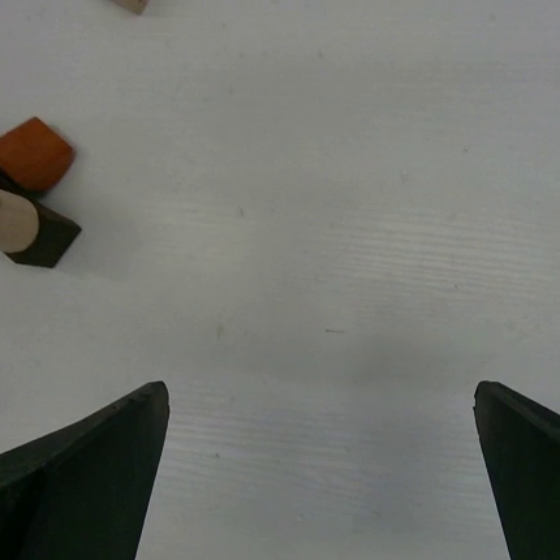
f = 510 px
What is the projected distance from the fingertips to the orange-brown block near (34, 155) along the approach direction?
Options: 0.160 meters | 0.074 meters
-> 0.160 meters
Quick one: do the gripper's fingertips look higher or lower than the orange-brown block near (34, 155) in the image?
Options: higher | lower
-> lower
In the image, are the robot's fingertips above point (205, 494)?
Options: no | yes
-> yes
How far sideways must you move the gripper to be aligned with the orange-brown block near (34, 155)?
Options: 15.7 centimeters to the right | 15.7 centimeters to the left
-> 15.7 centimeters to the left
